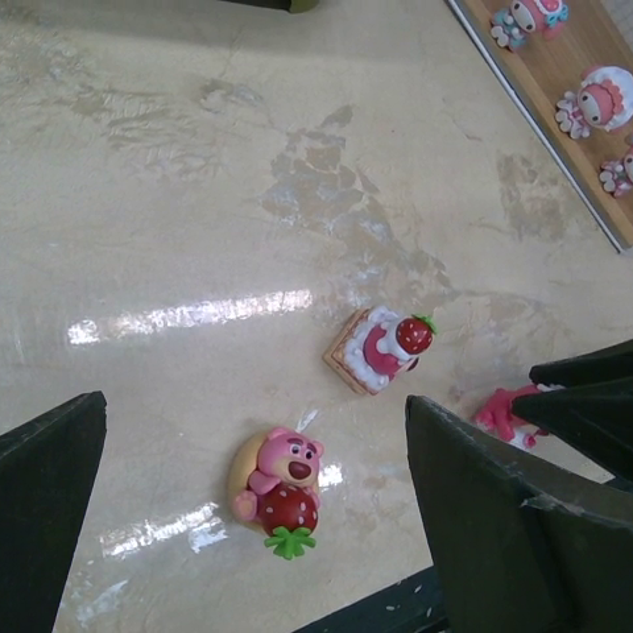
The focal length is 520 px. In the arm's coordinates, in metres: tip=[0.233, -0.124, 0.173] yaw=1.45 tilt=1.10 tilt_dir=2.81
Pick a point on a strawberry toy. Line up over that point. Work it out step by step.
Strawberry toy: pixel (286, 517)
Spot straight below the gripper: (155, 420)
Gap right in the picture ≈ 0.060 m
Gap up in the picture ≈ -0.049 m
Picture right, in the arm's axes = (cos(yaw), sin(yaw)) = (cos(1.45), sin(1.45)) = (0.121, 0.993)
Picture up, in the arm's axes = (-sin(yaw), cos(yaw)) = (-0.993, 0.121)
Move = gap right × picture right + gap up × picture up = 0.060 × (0.121, 0.993) + (-0.049) × (-0.993, 0.121) = (0.056, 0.054) m
Goal = tip + move = (0.233, -0.124) + (0.056, 0.054) = (0.289, -0.070) m
Distance to move = √(0.056² + 0.054²) = 0.078 m
Lined up before moving (within 0.02 m)? 0.078 ≥ 0.02, so no
